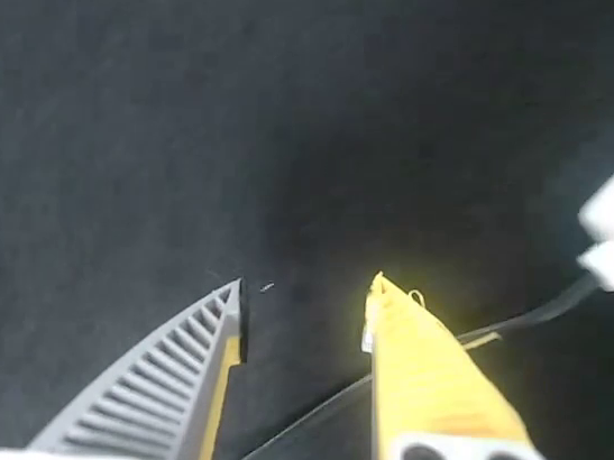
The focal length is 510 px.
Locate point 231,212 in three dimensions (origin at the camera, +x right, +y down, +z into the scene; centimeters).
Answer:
(-2.0, -0.5, 13.5)

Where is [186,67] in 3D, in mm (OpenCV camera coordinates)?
(-30, -40, 126)

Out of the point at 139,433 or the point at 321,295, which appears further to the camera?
the point at 321,295

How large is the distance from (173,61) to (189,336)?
2.68 inches

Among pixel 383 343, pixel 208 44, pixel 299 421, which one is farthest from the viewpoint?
pixel 299 421

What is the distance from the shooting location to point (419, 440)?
7.8cm

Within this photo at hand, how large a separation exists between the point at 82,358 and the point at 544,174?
0.136 m

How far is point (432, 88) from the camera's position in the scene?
0.425ft

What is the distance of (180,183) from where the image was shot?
0.133 metres

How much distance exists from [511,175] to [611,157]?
0.085 ft

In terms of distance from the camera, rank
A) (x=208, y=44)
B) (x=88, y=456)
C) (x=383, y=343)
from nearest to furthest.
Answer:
(x=88, y=456) < (x=383, y=343) < (x=208, y=44)

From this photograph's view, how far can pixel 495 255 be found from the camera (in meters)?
0.140

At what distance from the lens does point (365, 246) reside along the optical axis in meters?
0.139

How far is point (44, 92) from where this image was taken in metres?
0.127

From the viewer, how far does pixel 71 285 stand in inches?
5.48

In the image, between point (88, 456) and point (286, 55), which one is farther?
point (286, 55)

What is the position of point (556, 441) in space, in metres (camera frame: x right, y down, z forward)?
(0.074, 0.063, 0.154)

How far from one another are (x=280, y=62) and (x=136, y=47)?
35 mm

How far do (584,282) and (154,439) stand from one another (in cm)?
11.9

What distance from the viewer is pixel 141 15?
12.3cm

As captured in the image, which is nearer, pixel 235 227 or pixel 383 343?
pixel 383 343

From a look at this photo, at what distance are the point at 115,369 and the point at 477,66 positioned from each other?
0.108 metres

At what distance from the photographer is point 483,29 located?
0.127 metres
